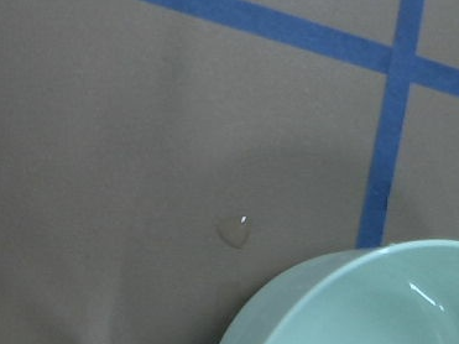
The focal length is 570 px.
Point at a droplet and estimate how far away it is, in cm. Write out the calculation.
Position in the image: (234, 229)
Edge pixels: (218, 232), (249, 232)
Span in the image = 249 - 218 = 31 px
Physical span ≈ 1.0 cm
Depth = focal length · physical span / span in the image = 570 · 1.0 / 31 = 18.4 cm
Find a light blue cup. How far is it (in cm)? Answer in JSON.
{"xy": [423, 335], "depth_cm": 19.5}
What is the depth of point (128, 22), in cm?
17.6
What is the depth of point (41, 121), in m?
0.168
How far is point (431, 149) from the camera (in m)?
0.204
